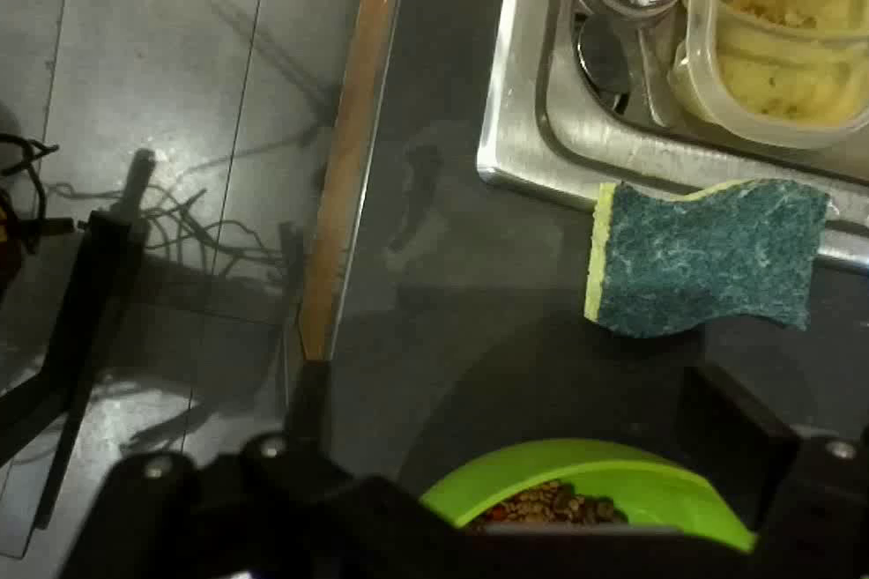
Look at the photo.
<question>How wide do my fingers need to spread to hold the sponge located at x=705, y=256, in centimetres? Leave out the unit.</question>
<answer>6.2</answer>
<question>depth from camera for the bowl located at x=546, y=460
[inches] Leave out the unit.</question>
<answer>9.6</answer>
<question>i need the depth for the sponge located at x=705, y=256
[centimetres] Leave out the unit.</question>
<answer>30.2</answer>
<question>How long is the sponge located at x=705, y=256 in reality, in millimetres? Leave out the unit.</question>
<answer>111</answer>
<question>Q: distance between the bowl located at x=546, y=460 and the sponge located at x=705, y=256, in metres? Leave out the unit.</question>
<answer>0.133</answer>
